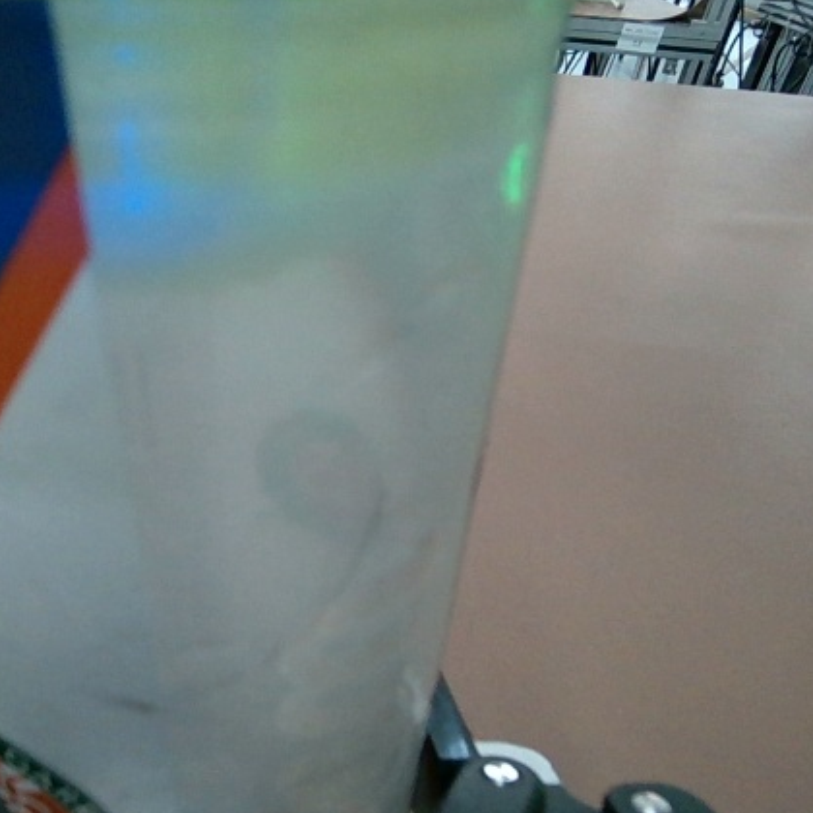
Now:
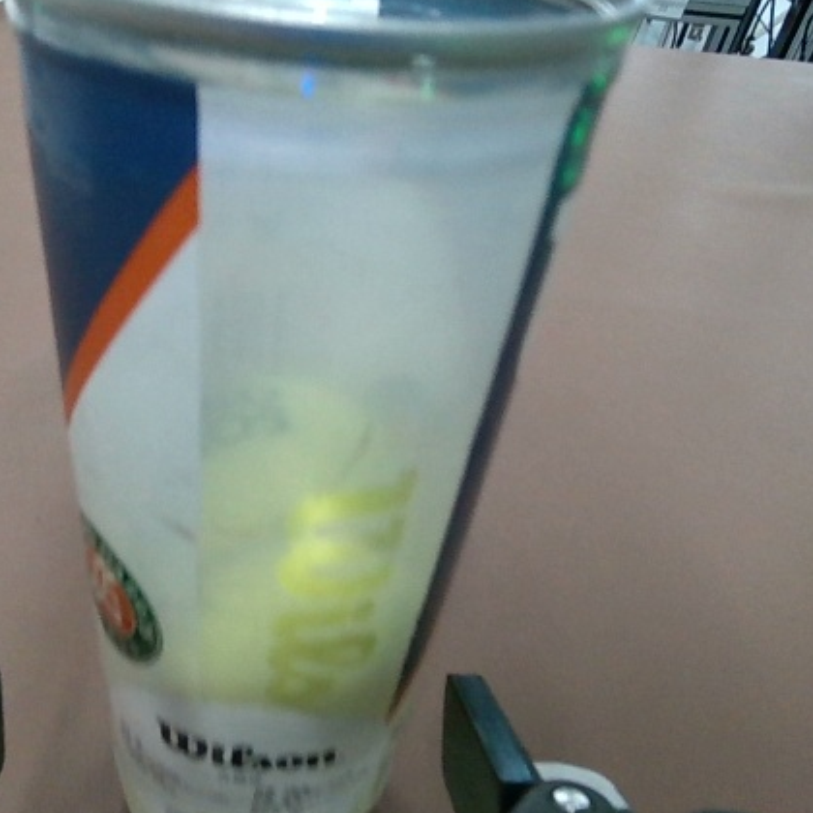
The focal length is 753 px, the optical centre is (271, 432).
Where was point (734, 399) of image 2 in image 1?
[744, 444]
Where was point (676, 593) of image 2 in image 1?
[699, 673]
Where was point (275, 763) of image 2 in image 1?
out of view
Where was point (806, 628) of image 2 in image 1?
out of view
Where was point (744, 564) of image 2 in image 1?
[772, 635]
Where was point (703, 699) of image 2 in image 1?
[741, 807]
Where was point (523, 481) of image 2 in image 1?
[521, 544]
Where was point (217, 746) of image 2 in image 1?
out of view
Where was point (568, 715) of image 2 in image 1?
out of view
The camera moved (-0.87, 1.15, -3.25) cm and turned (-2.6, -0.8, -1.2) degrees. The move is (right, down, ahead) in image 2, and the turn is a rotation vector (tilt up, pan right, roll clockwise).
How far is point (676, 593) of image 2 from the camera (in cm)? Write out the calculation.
In image 1: (699, 673)
Lens distortion: small
Corrected for the turn = (699, 673) rotated by (2.6, 0.8, 1.2) degrees = (702, 647)
Disparity in y = 647 - 593 = 54 px
Pixels from centre = 647 - 432 = 215 px
Depth = (focal length · move down - pixels from centre · move ahead) / disparity = (753 · 1.15 - 215 · (-3.25)) / 54 = (865.95 - (-698.75)) / 54 = 1564.7 / 54 = 29.0 cm
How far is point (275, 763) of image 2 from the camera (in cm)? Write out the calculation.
In image 1: out of view, so can't triangulate
Estimated depth ≈ 14.1 cm
